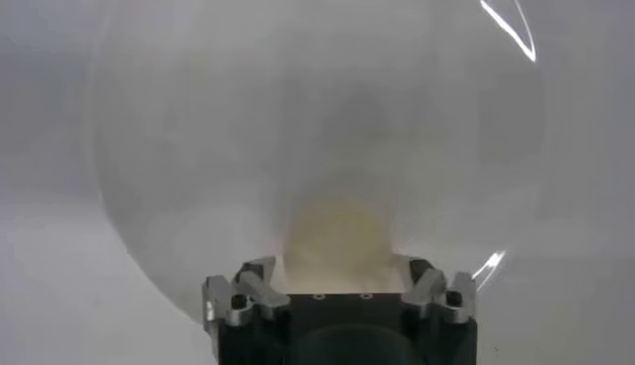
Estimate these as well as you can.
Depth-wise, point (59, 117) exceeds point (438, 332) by 2.7 inches.
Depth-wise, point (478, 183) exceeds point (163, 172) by 1.4 inches.
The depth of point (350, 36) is 9.1 inches.
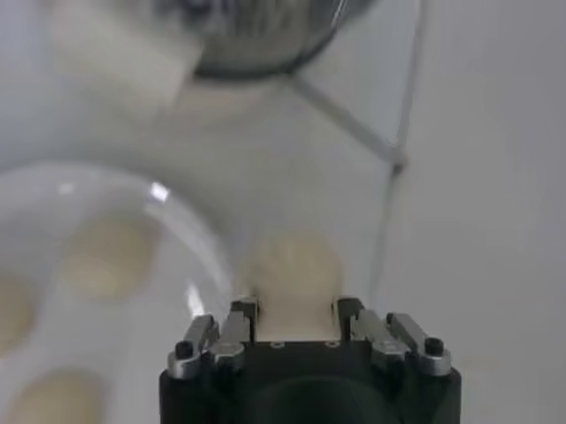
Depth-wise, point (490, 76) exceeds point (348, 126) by 4.6 inches.
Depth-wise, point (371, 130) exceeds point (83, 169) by 7.0 inches.
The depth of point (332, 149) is 20.0 inches.
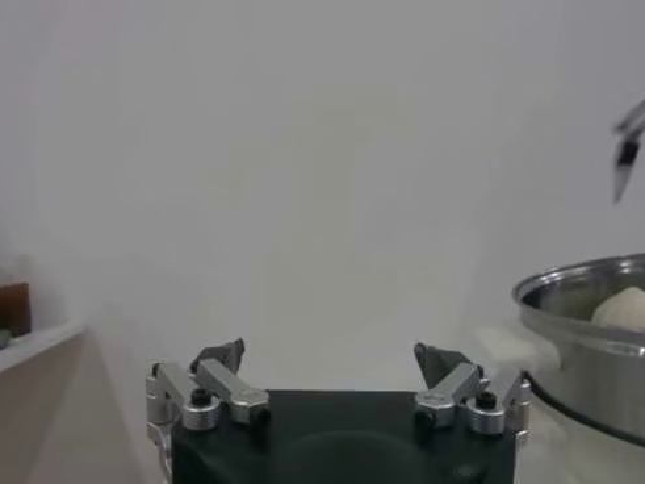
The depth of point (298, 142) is 26.3 inches.
